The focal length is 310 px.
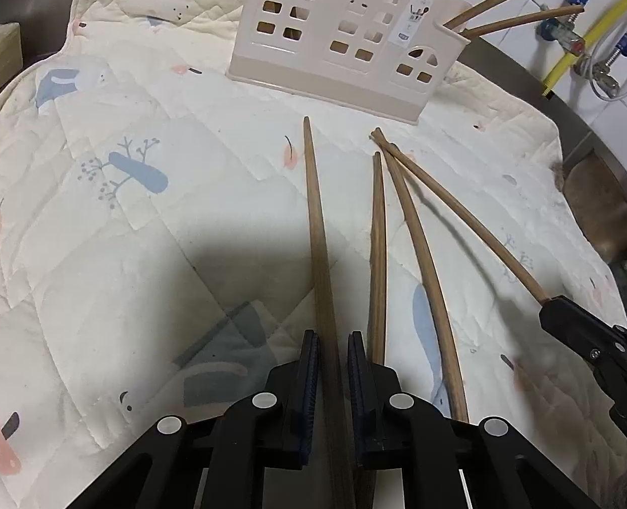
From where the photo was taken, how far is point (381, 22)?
0.615ft

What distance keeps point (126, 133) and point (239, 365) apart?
0.158 metres

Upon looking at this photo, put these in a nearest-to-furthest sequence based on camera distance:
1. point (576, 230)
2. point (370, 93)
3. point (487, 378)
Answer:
point (487, 378)
point (370, 93)
point (576, 230)

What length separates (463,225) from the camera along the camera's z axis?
20.6 cm

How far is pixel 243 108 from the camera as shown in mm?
208

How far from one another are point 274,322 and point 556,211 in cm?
38.1

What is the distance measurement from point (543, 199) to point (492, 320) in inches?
10.09

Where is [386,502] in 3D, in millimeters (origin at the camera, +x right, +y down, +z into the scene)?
(28, 99, 92)

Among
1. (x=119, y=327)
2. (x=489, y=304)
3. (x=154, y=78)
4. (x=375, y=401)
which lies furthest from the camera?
(x=154, y=78)

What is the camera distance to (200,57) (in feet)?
0.769

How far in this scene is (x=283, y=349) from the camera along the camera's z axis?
4.75 inches

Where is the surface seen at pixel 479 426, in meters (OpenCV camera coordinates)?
(0.042, 0.044, 0.062)

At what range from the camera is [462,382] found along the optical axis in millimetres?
129

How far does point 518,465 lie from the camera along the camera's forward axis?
1.89 inches

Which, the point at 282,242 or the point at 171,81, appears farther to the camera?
the point at 171,81

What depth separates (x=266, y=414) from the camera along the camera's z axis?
2.92 inches

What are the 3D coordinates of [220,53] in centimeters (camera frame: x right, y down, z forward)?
(-9.3, -19.5, 24.5)

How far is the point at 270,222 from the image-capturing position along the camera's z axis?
156 mm

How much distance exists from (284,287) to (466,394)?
10.4cm

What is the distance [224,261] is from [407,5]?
0.227 meters

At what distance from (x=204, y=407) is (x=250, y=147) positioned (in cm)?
15.0

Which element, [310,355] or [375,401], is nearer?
[375,401]

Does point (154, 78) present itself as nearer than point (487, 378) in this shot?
No
